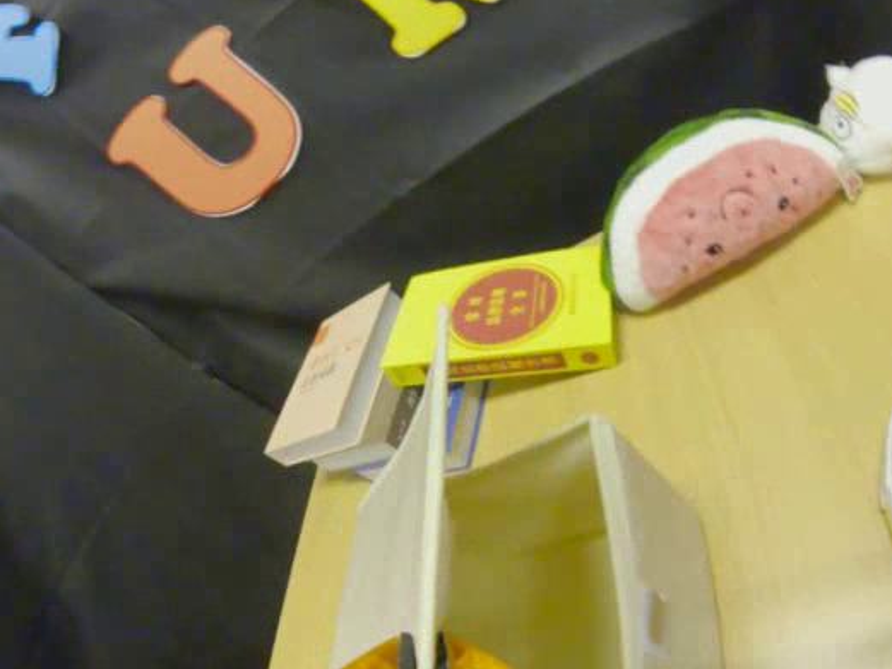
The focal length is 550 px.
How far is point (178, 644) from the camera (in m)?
0.879
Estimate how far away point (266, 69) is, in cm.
68.3
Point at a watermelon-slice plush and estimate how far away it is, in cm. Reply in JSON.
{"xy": [733, 180], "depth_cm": 45.1}
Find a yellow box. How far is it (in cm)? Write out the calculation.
Position in the image: (528, 303)
Edges: (387, 346), (610, 301)
Span in the image = √((610 - 387)² + (346 - 301)²) = 227 px
True span ≈ 27.1 cm
Depth = focal length · true span / span in the image = 550 · 27.1 / 227 = 65.7 cm
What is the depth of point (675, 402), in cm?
48.5
